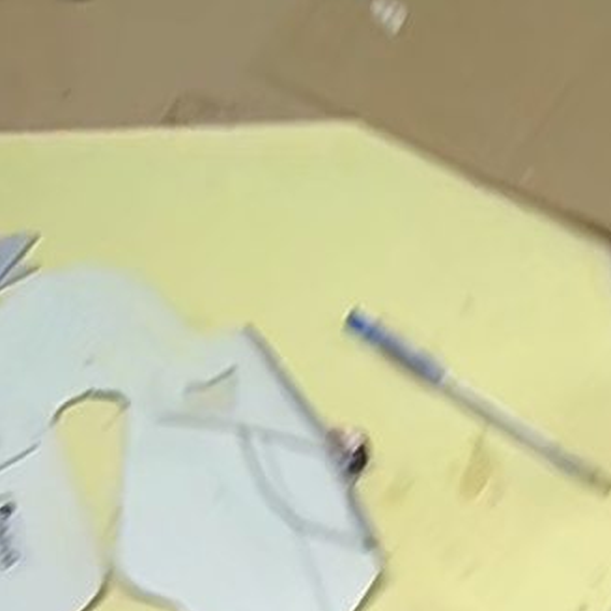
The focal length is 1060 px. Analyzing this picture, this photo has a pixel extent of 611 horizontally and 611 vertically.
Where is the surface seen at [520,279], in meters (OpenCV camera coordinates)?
(0.104, -0.012, 0.518)

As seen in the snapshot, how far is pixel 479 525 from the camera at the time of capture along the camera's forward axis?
1.449ft

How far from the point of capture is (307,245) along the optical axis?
0.53 metres

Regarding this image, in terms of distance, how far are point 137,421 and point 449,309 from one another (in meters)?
0.15

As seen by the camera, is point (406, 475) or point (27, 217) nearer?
point (406, 475)

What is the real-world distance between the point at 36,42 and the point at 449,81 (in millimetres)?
230

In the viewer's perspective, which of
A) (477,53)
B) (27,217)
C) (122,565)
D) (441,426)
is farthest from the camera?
(477,53)

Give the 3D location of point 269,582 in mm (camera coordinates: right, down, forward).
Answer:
(-14, 110, 418)

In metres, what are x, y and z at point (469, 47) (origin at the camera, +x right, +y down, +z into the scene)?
(0.091, -0.141, 0.596)

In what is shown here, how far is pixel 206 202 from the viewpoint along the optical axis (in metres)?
0.54

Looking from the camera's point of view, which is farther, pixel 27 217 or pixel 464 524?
pixel 27 217

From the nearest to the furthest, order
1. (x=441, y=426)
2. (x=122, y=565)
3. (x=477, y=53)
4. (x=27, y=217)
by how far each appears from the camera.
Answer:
(x=122, y=565) → (x=441, y=426) → (x=27, y=217) → (x=477, y=53)

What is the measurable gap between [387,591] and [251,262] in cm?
17.8

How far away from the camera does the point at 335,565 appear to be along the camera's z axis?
0.42 m

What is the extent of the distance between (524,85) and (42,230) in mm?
264

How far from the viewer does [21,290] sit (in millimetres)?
506

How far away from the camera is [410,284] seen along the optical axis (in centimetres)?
51.5

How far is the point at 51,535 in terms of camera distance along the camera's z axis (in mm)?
433

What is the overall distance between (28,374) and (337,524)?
155mm

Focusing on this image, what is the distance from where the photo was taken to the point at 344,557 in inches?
16.56

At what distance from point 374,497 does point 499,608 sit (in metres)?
0.07

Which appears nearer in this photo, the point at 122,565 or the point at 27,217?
the point at 122,565

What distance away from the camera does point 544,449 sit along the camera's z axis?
0.46 m
